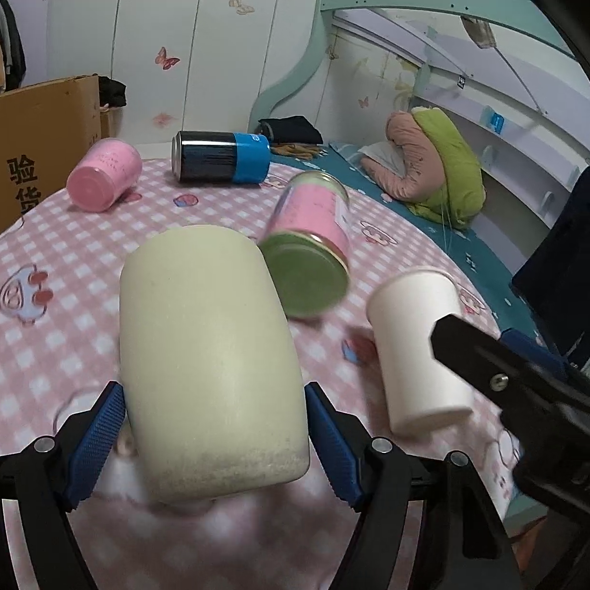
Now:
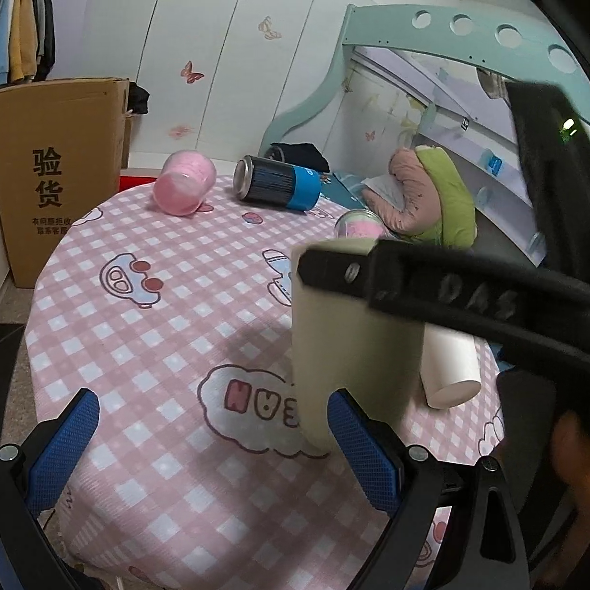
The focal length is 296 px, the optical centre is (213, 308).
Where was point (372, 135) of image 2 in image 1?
[366, 101]
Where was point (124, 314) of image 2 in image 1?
[7, 334]
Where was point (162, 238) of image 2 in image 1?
[70, 242]
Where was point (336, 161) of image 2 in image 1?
[331, 131]
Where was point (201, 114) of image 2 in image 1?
[183, 98]
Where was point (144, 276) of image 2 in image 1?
[38, 288]
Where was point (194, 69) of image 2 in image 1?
[168, 55]
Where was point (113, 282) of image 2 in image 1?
[8, 299]
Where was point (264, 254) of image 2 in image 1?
hidden
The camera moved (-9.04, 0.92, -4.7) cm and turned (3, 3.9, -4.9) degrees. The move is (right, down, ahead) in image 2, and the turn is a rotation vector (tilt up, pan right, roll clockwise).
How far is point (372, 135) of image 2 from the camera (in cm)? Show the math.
Match in image 1: (366, 101)
Lens distortion: too large to triangulate
Depth ≈ 152.8 cm
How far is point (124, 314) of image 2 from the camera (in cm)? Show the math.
Match in image 1: (7, 334)
Lens distortion: too large to triangulate
Depth ≈ 20.3 cm
